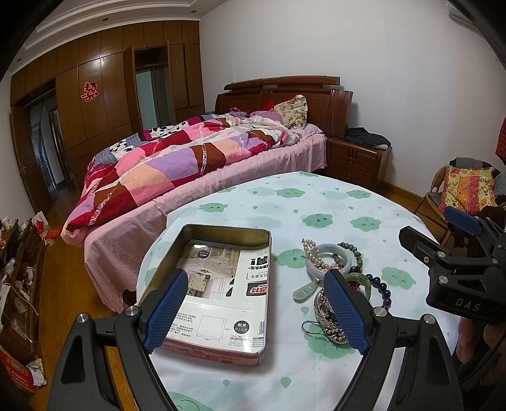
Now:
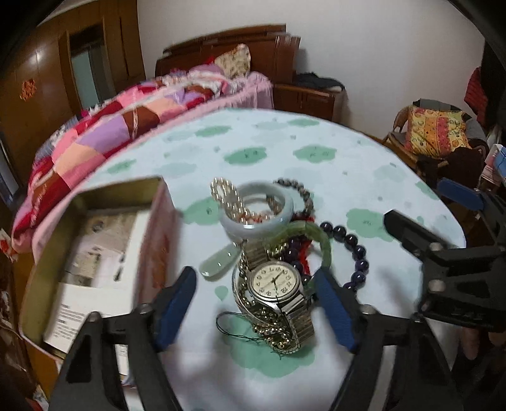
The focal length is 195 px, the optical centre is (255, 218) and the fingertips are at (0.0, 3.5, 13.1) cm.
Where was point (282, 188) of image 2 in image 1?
[345, 250]
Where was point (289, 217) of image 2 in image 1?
[349, 269]
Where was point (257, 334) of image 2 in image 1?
[325, 333]
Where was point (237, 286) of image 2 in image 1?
[317, 306]
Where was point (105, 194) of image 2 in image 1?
[214, 232]
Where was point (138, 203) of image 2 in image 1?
[240, 244]
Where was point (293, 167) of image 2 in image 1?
[350, 233]
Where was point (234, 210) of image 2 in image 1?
[316, 261]
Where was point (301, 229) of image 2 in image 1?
[355, 277]
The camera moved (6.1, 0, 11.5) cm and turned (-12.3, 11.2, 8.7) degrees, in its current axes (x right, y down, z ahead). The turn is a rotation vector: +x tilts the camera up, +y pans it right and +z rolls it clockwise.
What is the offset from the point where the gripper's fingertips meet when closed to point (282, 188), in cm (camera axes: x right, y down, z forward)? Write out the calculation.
Match in image 1: (345, 250)
Lens distortion: too large to triangulate
Estimated depth ≈ 19.9 cm
Right of the camera ≈ 2.9 cm
Down from the camera ≈ -3.0 cm
From the fingertips = (right, down, depth) − fingertips = (2.9, -3.0, 19.9) − (0.0, 3.5, 13.1) = (2.9, -6.5, 6.8) cm
Would the fingertips close on that exact spot? no
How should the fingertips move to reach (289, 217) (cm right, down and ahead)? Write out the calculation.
Match in image 1: (349, 269)
Lens distortion: too large to triangulate
Estimated depth ≈ 17.8 cm
Right of the camera = (x − centre x) × depth / focal length = (289 − 255) × 17.8 / 195 = 3.1 cm
Down from the camera = (y − centre y) × depth / focal length = (217 − 218) × 17.8 / 195 = -0.1 cm
From the fingertips = (right, down, depth) − fingertips = (3.1, -0.1, 17.8) − (0.0, 3.5, 13.1) = (3.1, -3.6, 4.7) cm
Would the fingertips close on that exact spot? no
